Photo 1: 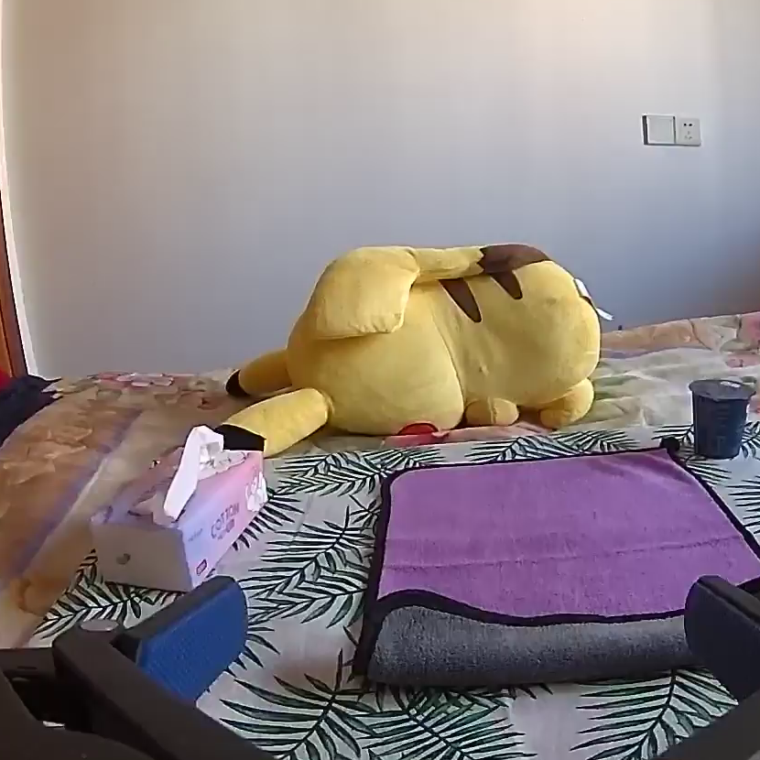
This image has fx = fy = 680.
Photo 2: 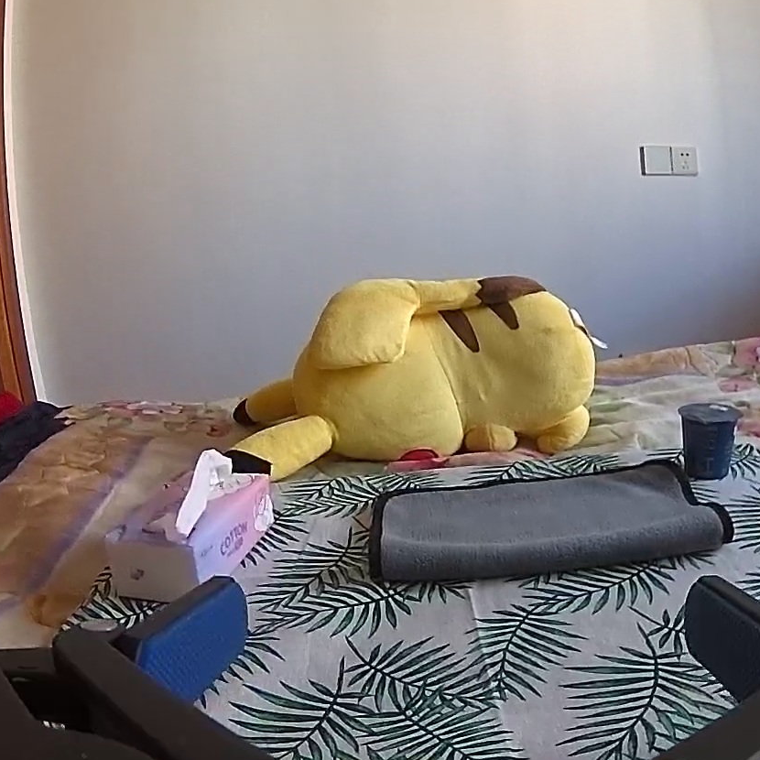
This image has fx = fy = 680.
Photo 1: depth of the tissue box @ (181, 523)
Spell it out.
Forty-five centimetres
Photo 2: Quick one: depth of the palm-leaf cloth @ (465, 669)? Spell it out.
Forty-one centimetres
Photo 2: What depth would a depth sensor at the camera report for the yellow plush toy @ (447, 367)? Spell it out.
Eighty-four centimetres
